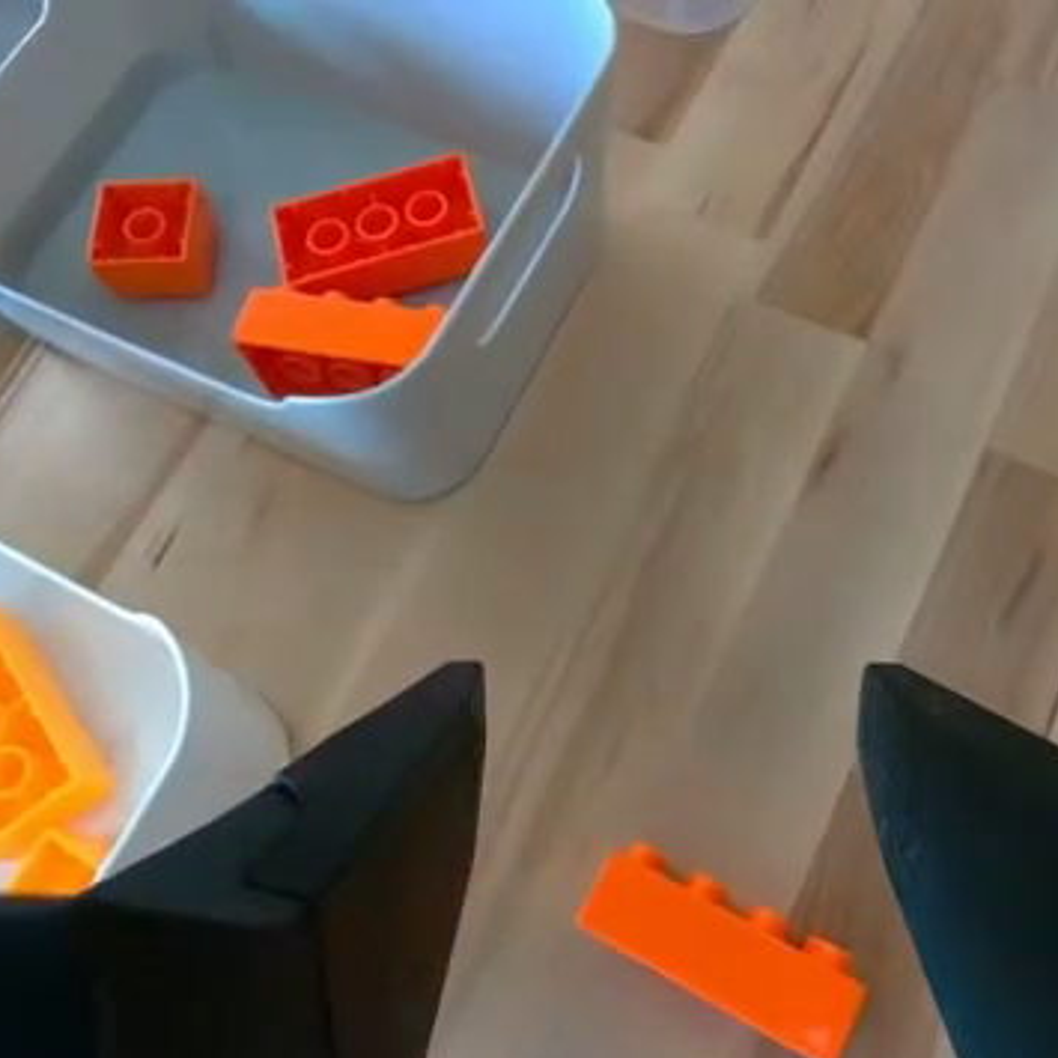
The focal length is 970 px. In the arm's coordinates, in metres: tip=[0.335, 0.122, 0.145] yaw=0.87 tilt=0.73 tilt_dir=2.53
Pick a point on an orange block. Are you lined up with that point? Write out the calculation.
Orange block: pixel (719, 952)
Where the gripper would land if it went straight down: (693, 838)
Error right in the picture ≈ 0.005 m
Error up in the picture ≈ -0.027 m
Picture right, in the arm's axes = (cos(yaw), sin(yaw)) = (cos(0.87), sin(0.87)) = (0.645, 0.764)
Picture up, in the arm's axes = (-sin(yaw), cos(yaw)) = (-0.764, 0.645)
Move = error right * picture right + error up * picture up = 0.005 * (0.645, 0.764) + (-0.027) * (-0.764, 0.645) = (0.024, -0.014) m
New position = tip + move = (0.335, 0.122) + (0.024, -0.014) = (0.359, 0.108) m
Distance to move = sqrt(0.024^2 + (-0.014)^2) = 0.028 m
Lined up (within 0.02 m)? 0.028 >= 0.02, so no
